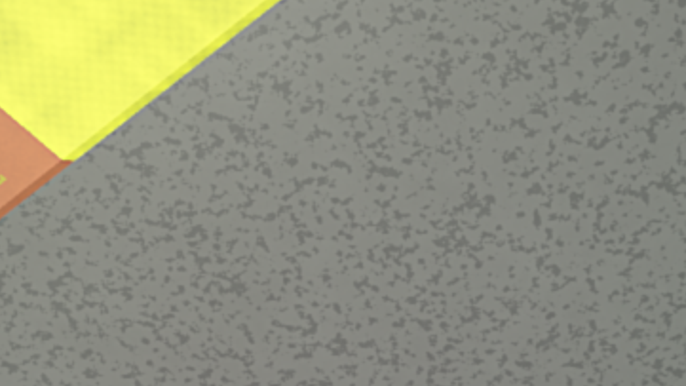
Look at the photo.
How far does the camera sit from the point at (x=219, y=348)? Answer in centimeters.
Maybe 120.2cm.
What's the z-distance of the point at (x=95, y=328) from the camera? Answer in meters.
Maybe 1.193m.
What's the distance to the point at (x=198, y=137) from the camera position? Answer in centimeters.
Maybe 104.8cm.
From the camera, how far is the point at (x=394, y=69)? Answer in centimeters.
About 99.4cm from the camera.
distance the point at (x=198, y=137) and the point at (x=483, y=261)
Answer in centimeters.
Around 32.2cm, point to point.
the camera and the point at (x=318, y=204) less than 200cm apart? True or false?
True.
